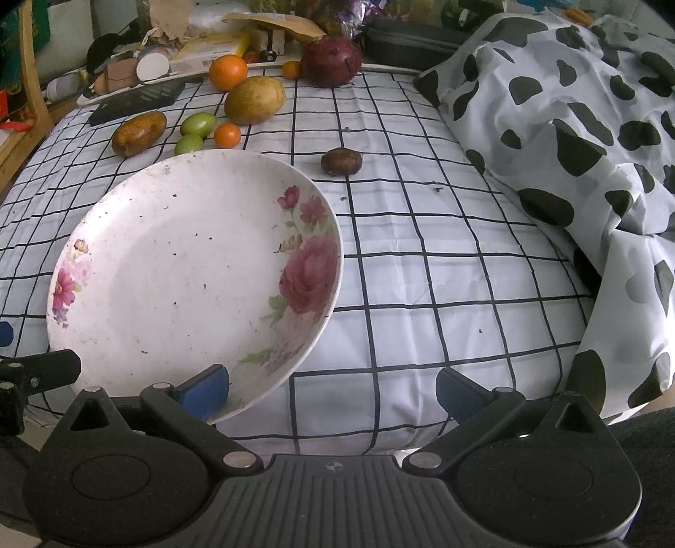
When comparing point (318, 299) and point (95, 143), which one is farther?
point (95, 143)

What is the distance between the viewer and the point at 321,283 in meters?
0.178

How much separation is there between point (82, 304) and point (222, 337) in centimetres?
11.3

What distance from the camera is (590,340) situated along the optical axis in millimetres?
175

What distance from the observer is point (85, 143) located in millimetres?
284

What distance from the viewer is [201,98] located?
1.080ft

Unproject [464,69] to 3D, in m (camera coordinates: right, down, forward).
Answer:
(0.166, -0.284, 0.300)

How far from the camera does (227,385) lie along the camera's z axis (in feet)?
0.407

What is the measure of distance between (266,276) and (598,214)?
10.28 inches

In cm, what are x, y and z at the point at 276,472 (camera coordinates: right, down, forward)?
(-1.1, 3.4, 5.2)

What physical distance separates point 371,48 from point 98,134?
403 mm

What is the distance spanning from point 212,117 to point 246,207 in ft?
0.461

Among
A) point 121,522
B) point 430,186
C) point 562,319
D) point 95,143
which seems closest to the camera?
point 121,522

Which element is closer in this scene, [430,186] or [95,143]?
[430,186]

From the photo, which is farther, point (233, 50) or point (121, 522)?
point (233, 50)

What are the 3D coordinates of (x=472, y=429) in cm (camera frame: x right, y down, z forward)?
(3.3, 3.2, 6.5)

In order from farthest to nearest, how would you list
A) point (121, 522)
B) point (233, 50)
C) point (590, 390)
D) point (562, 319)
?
point (233, 50) > point (562, 319) > point (590, 390) > point (121, 522)

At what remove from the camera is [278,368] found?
0.149 metres

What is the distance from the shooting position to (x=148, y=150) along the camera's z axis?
10.66 inches

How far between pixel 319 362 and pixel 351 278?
6.0cm

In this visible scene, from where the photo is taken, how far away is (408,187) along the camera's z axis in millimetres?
253

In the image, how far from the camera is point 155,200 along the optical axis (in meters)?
0.216

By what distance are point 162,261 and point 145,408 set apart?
154 mm
